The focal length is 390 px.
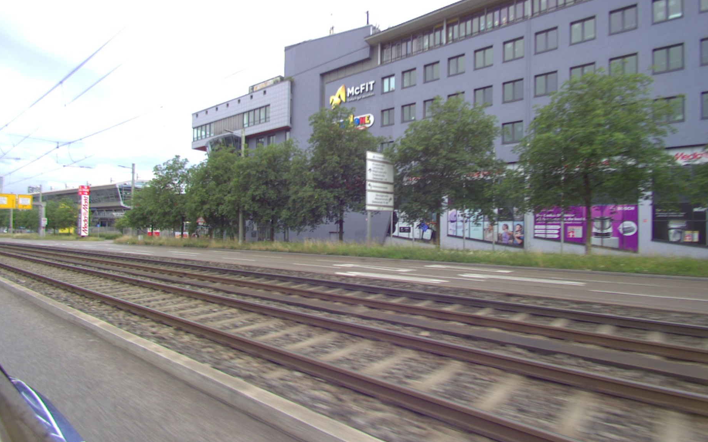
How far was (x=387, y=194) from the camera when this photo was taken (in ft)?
83.7

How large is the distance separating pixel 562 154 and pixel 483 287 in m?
13.4

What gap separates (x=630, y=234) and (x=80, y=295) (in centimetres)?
3272

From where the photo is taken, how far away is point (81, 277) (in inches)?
487

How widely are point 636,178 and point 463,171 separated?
27.8 feet

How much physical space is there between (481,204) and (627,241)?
43.6 ft

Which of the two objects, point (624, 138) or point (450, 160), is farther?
point (450, 160)

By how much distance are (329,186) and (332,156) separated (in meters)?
2.11

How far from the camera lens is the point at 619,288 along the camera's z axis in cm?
1116

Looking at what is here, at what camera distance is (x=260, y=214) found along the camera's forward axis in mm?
33063

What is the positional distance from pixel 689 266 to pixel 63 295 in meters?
19.7

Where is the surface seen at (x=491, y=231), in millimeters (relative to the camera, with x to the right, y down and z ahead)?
(12263, 933, 34527)

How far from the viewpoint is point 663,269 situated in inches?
579

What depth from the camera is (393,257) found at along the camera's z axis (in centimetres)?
2238

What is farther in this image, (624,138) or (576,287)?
(624,138)

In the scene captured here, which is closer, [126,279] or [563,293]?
[563,293]

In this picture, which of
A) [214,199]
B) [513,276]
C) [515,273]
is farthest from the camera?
[214,199]

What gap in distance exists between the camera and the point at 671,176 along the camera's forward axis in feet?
56.4

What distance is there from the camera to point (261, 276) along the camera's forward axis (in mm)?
12310

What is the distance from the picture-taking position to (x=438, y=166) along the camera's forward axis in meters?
22.5

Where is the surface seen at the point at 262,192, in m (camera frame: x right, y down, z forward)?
(-7.81, -2.40, 32.82)

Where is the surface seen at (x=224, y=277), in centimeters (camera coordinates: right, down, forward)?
(-425, 181, 1260)

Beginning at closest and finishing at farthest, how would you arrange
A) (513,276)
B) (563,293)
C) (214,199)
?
(563,293), (513,276), (214,199)
